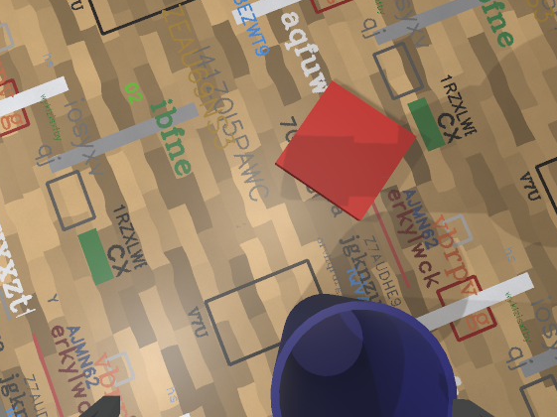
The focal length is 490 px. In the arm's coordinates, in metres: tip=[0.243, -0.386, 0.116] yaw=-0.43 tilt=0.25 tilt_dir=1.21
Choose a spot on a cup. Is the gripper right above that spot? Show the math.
Cup: pixel (358, 362)
Where the gripper would land: (268, 303)
Error right in the image ≈ 0.047 m
Error up in the image ≈ -0.029 m
Image right, in the arm's axes = (cos(yaw), sin(yaw)) = (cos(-0.43), sin(-0.43)) = (0.909, -0.417)
Image up, in the arm's axes = (-sin(yaw), cos(yaw)) = (0.417, 0.909)
Move = error right * image right + error up * image up = 0.047 * (0.909, -0.417) + (-0.029) * (0.417, 0.909) = (0.031, -0.046) m
Target = tip + move = (0.243, -0.386) + (0.031, -0.046) = (0.274, -0.432) m
Length of the move = sqrt(0.031^2 + (-0.046)^2) = 0.055 m
Lined up (within 0.02 m)? 0.055 >= 0.02, so no
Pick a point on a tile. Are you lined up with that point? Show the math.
Tile: pixel (346, 151)
Where the gripper would land: (268, 303)
Error right in the image ≈ 0.041 m
Error up in the image ≈ 0.083 m
Image right, in the arm's axes = (cos(yaw), sin(yaw)) = (cos(-0.43), sin(-0.43)) = (0.909, -0.417)
Image up, in the arm's axes = (-sin(yaw), cos(yaw)) = (0.417, 0.909)
Move = error right * image right + error up * image up = 0.041 * (0.909, -0.417) + 0.083 * (0.417, 0.909) = (0.072, 0.058) m
Target = tip + move = (0.243, -0.386) + (0.072, 0.058) = (0.315, -0.328) m
Length of the move = sqrt(0.072^2 + 0.058^2) = 0.092 m
Lined up (within 0.02 m)? 0.092 >= 0.02, so no
